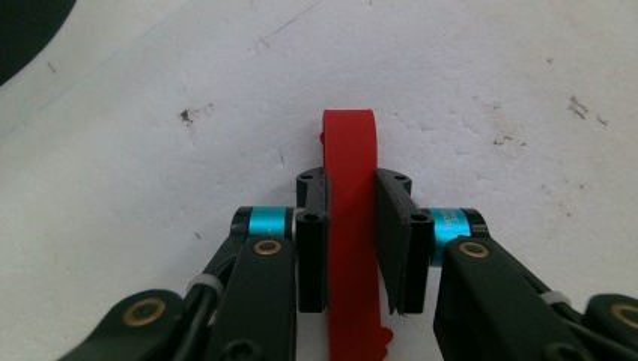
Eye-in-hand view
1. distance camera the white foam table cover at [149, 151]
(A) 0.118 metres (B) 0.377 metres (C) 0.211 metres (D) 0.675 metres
A
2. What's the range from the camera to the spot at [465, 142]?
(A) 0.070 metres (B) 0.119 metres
B
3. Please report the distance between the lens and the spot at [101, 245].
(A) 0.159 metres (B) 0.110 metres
B
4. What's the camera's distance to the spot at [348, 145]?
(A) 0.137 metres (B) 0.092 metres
B
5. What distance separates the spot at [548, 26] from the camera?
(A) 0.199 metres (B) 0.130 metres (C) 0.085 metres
B
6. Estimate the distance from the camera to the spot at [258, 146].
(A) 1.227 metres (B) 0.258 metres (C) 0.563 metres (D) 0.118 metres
D
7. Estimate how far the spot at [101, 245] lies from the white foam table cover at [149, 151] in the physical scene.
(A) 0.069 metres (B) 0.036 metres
B
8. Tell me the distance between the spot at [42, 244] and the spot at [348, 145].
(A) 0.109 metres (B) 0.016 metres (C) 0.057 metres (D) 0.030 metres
A
